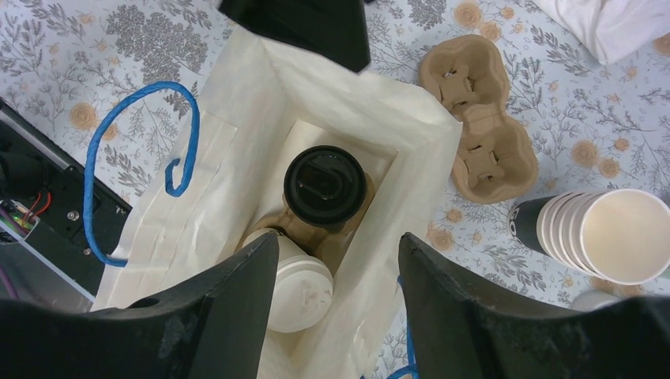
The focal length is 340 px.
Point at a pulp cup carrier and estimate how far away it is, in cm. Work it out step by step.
Position in the image: (479, 118)
Endpoints: (450, 39), (505, 199)
Span in pixels = sqrt((505 - 450)**2 + (199 - 39)**2) = 169 px
Physical span ~ 21.6 cm
Depth = focal length * physical span / span in pixels = 340 * 21.6 / 169 = 43.5 cm
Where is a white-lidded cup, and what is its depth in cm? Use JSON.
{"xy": [304, 296], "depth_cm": 36.3}
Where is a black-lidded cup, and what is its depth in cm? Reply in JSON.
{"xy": [326, 183], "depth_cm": 36.1}
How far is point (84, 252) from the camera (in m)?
0.479
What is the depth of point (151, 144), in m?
0.489
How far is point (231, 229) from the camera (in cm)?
33.0
